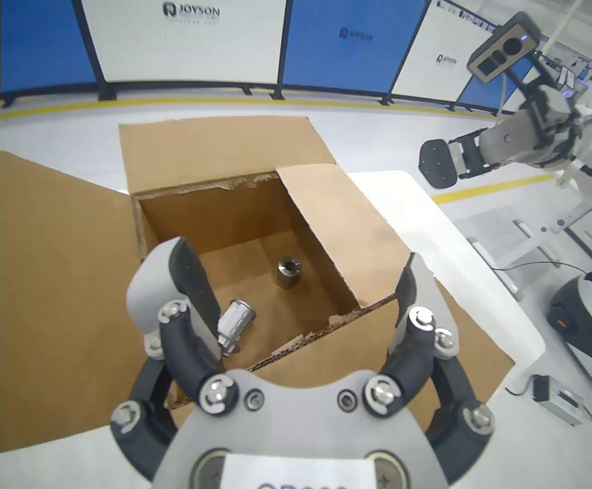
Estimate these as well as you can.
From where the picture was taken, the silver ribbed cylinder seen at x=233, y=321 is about 30.3 cm away.
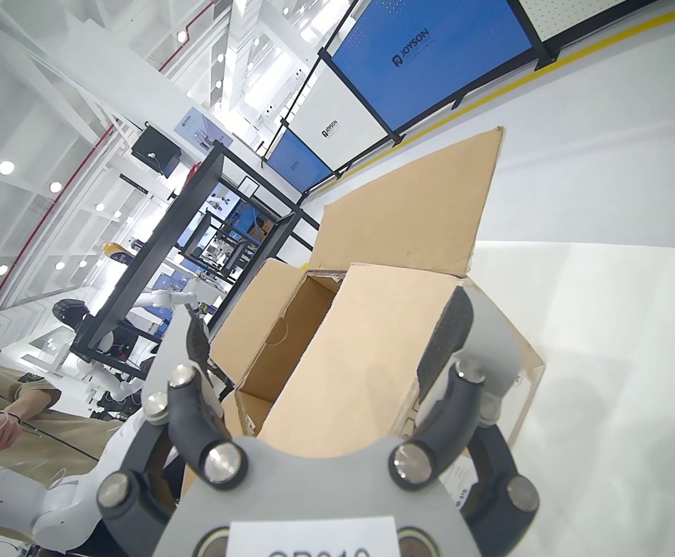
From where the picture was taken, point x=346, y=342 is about 23.9 cm away.
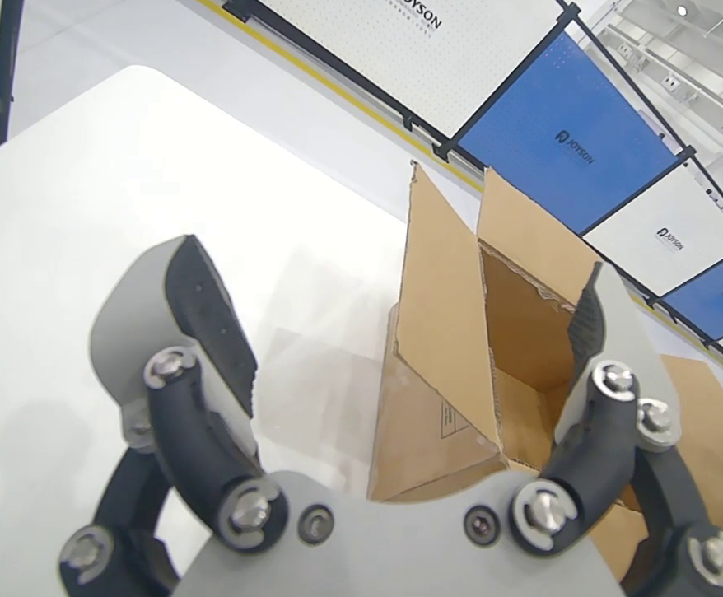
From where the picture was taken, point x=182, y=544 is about 28.7 cm away.
